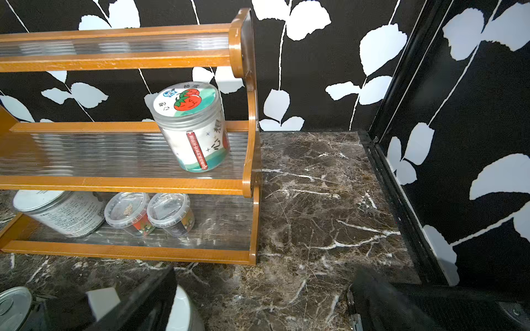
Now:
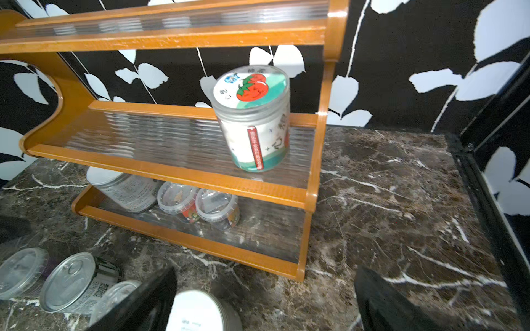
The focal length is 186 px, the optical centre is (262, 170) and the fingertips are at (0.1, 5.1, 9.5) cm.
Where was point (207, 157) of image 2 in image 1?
[156, 166]
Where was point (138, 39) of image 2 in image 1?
[75, 61]
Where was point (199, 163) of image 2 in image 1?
[147, 171]
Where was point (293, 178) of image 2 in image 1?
[233, 172]
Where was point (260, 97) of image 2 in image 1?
[194, 107]
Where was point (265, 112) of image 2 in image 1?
[199, 118]
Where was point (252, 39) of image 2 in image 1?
[178, 63]
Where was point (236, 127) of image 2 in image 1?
[177, 133]
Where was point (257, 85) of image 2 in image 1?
[192, 97]
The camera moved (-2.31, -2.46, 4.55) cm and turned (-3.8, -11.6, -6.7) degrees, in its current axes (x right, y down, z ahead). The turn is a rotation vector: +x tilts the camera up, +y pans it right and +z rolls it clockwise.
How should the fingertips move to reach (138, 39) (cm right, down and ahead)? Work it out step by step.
In image 1: (75, 61)
Lens distortion: small
Without the rotation = (75, 61) rotated by (3.8, 11.6, 6.7) degrees = (145, 45)
Shift in x = 145 - 138 = 7 px, too small to triangulate
Depth ≈ 15.4 cm
Right of the camera ≈ -10.3 cm
Down from the camera ≈ -10.2 cm
Offset = (right, down, depth) - fingertips = (-10.3, -10.2, 15.4) - (0.1, 5.1, 9.5) = (-10.4, -15.3, 5.9) cm
Between the fingers? no
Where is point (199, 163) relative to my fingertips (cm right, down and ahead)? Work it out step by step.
In image 1: (147, 171)
Lens distortion: small
Without the rotation = (147, 171) rotated by (3.8, 11.6, 6.7) degrees = (195, 149)
Shift in y = 149 - 163 = -14 px
Pixels from centre = 149 - 170 = -21 px
Depth = (focal length · move down - pixels from centre · move ahead) / shift = (186 · (-2.46) - (-21) · 4.55) / (-14) = (-457.56 - (-95.55)) / (-14) = -362.01 / (-14) = 25.9 cm
Right of the camera = (x - centre x) · depth / focal length = (199 - 262) · 25.9 / 186 = -8.8 cm
Down from the camera = (y - centre y) · depth / focal length = (163 - 170) · 25.9 / 186 = -1.0 cm
Offset = (right, down, depth) - fingertips = (-8.8, -1.0, 25.9) - (0.1, 5.1, 9.5) = (-8.9, -6.1, 16.4) cm
Between the fingers? no
